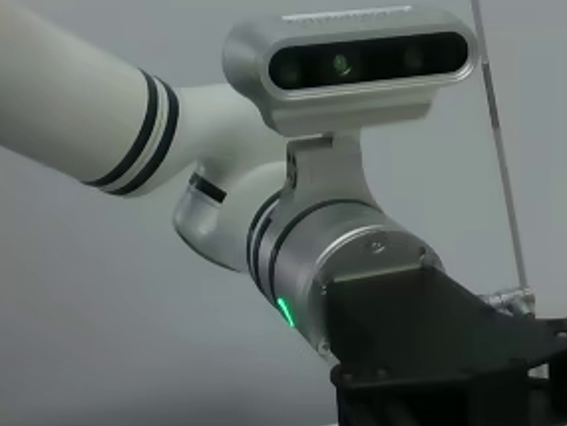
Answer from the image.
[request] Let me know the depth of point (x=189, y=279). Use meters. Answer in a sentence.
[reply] Measured from the camera, point (x=189, y=279) is 0.817 m away.
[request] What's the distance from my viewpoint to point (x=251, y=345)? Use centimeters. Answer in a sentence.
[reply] Looking through the camera, point (x=251, y=345) is about 82.6 cm away.
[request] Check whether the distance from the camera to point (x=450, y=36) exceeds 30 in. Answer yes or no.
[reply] no
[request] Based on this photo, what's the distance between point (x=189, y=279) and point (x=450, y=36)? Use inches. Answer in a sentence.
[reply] Taking depth into account, point (x=189, y=279) and point (x=450, y=36) are 15.1 in apart.
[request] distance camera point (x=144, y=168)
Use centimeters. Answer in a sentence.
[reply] From the lens, point (x=144, y=168) is about 55.0 cm away.
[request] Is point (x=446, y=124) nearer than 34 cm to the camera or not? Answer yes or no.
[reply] no
